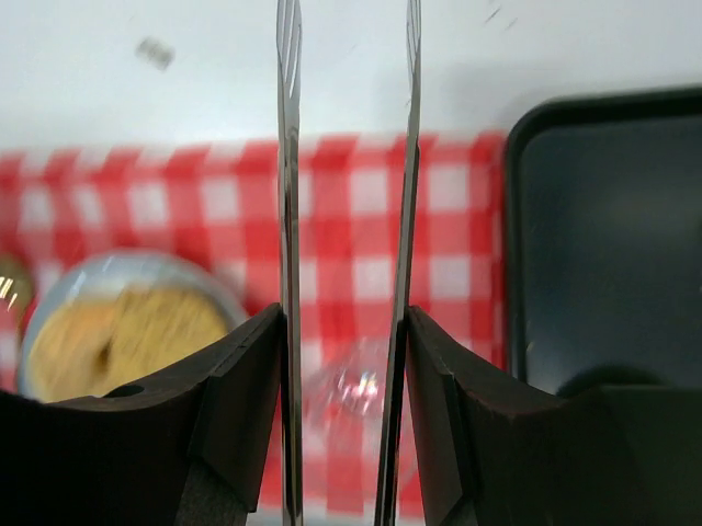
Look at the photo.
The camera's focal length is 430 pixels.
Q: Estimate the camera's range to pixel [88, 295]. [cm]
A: 31.8 centimeters
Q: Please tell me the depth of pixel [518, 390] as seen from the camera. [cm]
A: 7.6 centimeters
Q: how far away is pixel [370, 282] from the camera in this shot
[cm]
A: 32.3 centimeters
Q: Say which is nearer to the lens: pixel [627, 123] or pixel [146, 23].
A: Pixel [627, 123]
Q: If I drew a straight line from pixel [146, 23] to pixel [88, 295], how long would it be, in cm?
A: 21.6 centimeters
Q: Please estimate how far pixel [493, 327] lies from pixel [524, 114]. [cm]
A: 15.3 centimeters
